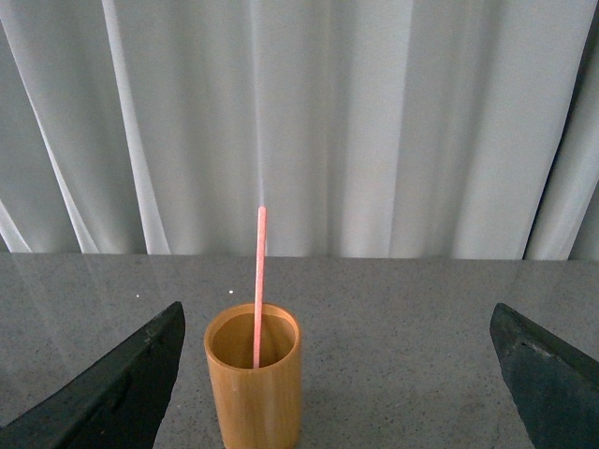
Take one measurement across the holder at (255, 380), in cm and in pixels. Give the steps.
Real size ≈ 7.3 cm
Edge pixels: (210, 376), (300, 375)
Size in the image = √((300 − 210)² + (376 − 375)²) = 90 px
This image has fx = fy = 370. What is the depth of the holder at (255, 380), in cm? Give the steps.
Distance = focal length × real size ÷ size in the image = 370 × 7.3 ÷ 90 = 30.0 cm
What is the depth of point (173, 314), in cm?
9.2
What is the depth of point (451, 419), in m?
0.380
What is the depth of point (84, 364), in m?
0.449
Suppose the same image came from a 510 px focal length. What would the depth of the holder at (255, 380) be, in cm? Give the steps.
Distance = focal length × real size ÷ size in the image = 510 × 7.3 ÷ 90 = 41.4 cm
